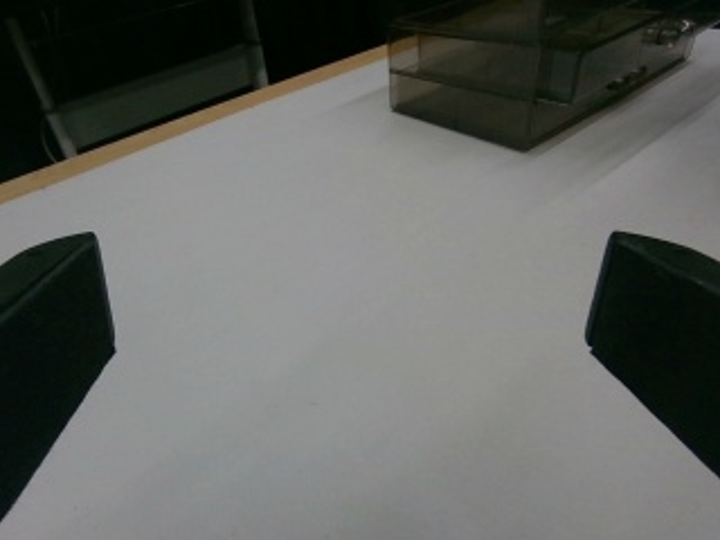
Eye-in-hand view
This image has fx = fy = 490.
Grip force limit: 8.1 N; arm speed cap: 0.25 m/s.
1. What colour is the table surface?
The table surface is white.
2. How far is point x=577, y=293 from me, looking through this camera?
23.4 centimetres.
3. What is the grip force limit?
The grip force limit is 8.1 N.
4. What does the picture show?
A gripper's two jaws are over a mostly empty tabletop, with a see-through, drawer-like container near the far edge.
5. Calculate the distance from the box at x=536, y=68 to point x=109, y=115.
135.3 centimetres.
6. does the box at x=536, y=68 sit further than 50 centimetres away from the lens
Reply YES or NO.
NO.
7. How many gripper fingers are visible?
Two gripper fingers are visible.
